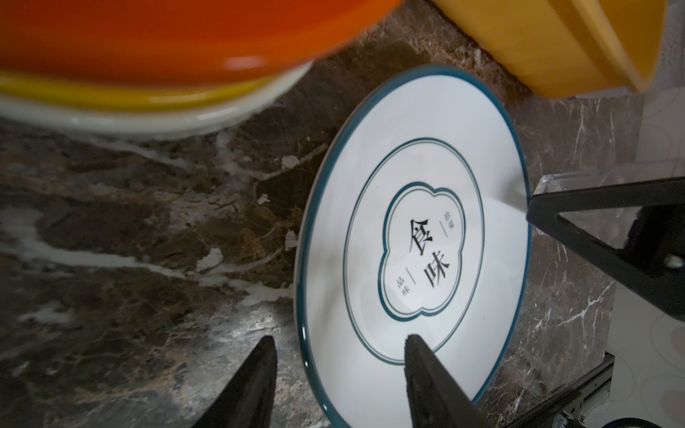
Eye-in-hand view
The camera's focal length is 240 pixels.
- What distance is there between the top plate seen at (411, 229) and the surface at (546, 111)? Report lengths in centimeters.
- ~24.5 centimeters
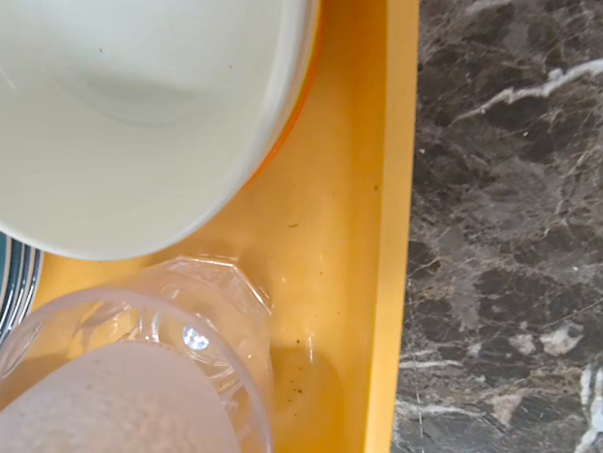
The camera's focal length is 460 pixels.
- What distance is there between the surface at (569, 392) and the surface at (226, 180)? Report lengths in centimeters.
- ~18.8 centimeters
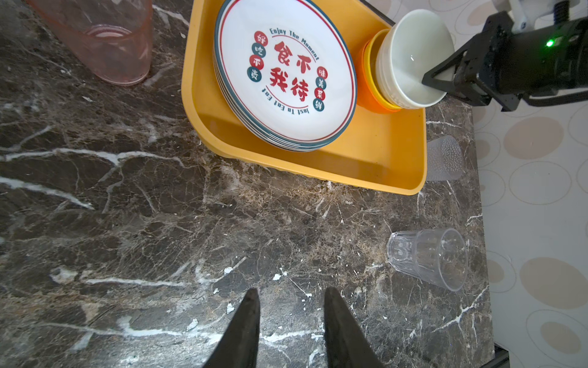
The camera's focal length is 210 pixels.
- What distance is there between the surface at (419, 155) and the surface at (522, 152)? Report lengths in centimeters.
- ~47.8 centimeters
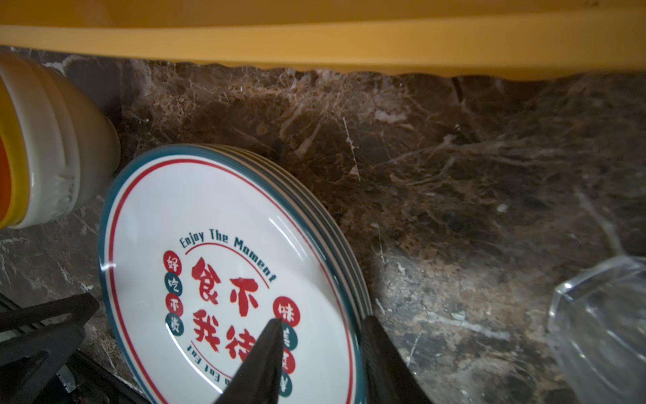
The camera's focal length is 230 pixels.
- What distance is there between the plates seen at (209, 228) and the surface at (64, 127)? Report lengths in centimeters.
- ~11.7 centimeters
